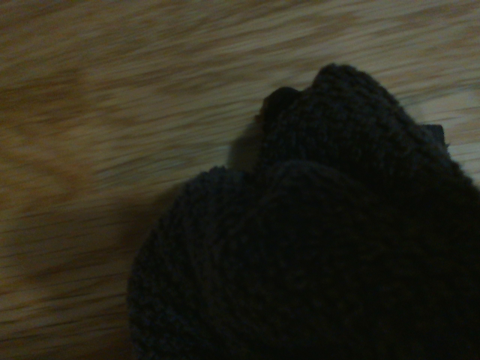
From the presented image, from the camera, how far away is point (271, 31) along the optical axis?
19.1 cm

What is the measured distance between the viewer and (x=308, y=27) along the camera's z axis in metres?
0.191
